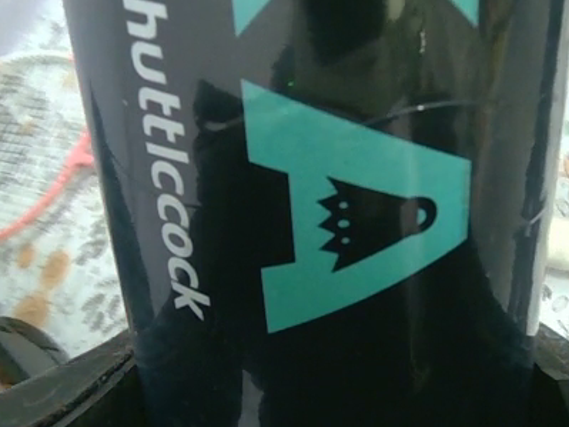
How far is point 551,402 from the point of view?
93 mm

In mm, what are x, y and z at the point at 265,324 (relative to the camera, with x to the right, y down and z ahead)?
(-2, 13, 71)

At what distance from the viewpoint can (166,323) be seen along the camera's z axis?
79mm

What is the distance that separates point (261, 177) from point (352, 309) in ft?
0.06

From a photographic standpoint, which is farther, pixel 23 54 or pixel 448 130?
pixel 23 54

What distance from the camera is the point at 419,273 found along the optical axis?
67 millimetres

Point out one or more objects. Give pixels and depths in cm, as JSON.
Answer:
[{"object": "long black tube", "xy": [320, 100], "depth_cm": 5.9}]

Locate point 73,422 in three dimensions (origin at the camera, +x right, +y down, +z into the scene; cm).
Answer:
(-2.7, 2.7, 8.2)

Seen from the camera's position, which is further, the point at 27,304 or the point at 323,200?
the point at 27,304

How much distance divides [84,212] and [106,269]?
6.0 cm

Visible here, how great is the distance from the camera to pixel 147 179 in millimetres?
70

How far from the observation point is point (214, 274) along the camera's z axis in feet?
0.23

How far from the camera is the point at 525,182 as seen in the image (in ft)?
0.23

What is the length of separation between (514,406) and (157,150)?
6.1cm

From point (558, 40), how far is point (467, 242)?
2.5 centimetres

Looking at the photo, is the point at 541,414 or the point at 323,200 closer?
the point at 323,200

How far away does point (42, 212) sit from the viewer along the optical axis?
0.52 m

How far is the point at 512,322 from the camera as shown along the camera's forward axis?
78mm
